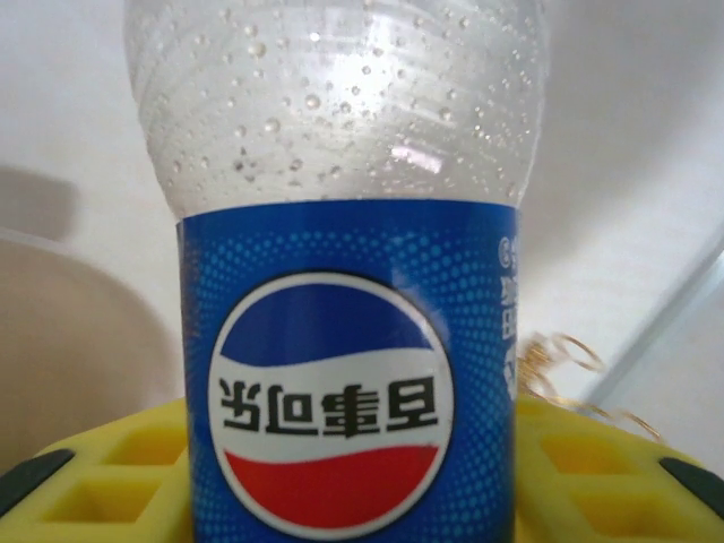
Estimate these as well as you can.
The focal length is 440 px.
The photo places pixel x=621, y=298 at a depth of 696 mm.
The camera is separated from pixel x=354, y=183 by 61 mm.
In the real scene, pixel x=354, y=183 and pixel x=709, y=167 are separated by 709 mm, point to point.
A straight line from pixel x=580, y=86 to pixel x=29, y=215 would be 535 mm long.
